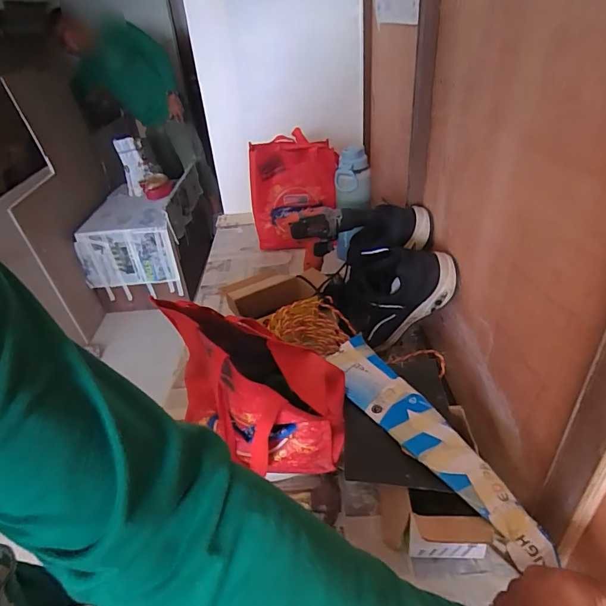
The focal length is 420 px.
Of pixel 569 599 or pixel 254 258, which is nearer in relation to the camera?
pixel 569 599

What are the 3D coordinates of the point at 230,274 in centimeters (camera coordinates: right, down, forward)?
(-18.8, -7.5, 110.4)

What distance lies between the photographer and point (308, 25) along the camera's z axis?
118.8 centimetres

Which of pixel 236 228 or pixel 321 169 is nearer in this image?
pixel 321 169

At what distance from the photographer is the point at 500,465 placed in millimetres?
558

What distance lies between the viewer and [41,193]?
187.8 centimetres

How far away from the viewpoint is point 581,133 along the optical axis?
0.355 m

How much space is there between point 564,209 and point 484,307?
0.206 m

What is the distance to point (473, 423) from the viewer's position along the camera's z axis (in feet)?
2.049

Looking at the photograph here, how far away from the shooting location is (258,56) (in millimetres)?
1332

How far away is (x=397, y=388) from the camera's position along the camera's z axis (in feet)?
1.959

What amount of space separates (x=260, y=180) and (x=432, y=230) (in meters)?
0.515

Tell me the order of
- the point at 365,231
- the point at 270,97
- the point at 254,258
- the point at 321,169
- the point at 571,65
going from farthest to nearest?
the point at 270,97, the point at 254,258, the point at 321,169, the point at 365,231, the point at 571,65

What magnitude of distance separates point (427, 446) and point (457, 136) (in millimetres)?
433

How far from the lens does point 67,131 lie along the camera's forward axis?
188.5 centimetres

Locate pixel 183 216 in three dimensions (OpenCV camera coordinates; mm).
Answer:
(-610, -439, 2165)

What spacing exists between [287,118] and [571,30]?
1.426 m

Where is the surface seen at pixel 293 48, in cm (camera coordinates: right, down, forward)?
(-3.0, -78.1, 130.1)

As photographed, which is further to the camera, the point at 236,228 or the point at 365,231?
the point at 236,228

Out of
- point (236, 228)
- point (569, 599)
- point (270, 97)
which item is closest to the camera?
point (569, 599)

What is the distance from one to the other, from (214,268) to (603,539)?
3.148 ft

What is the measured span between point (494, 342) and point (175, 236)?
68.71 inches

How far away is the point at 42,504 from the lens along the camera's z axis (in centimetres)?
20.2
